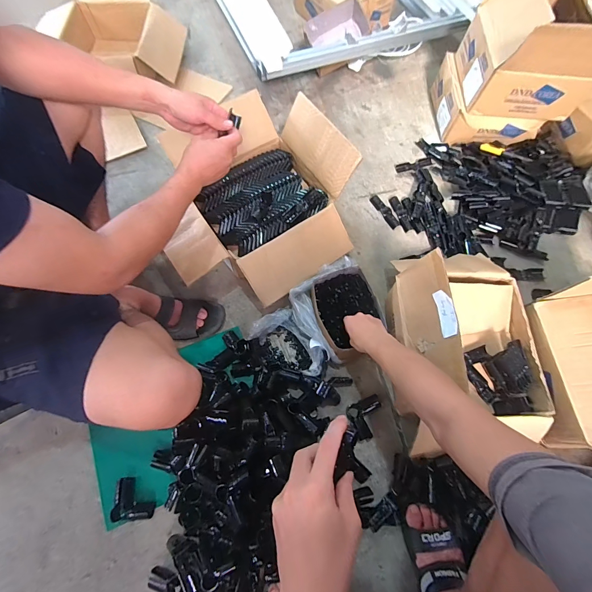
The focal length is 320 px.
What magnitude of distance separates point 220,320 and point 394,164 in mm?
766

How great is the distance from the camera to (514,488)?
0.311 meters

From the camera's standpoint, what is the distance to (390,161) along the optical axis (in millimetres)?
1070

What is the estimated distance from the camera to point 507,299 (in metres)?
0.758

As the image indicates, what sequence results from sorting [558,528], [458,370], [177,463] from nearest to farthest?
[558,528] → [458,370] → [177,463]

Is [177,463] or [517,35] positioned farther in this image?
[517,35]

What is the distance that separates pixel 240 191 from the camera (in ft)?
2.900

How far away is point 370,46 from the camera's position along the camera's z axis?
3.563ft

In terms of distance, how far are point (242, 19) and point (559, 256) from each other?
51.19 inches

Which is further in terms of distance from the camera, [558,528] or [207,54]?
[207,54]

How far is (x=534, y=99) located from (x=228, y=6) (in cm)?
108.9

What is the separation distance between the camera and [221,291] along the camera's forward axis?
0.882m

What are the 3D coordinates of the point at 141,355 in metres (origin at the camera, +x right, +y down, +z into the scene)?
(-0.209, 0.081, 0.431)

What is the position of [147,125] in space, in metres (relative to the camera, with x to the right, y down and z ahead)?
(-0.529, -0.605, 1.131)

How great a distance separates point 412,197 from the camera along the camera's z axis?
3.267ft

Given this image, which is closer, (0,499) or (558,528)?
(558,528)

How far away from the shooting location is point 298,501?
11.84 inches

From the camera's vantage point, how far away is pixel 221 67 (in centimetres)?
122.9

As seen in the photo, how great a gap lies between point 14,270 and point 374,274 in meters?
0.768

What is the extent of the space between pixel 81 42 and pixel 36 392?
56.70 inches

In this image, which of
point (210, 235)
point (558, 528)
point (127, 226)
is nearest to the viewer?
point (558, 528)

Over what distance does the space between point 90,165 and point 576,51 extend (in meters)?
1.172

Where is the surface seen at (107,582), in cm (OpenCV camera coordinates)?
(-37.1, 56.5, 62.7)
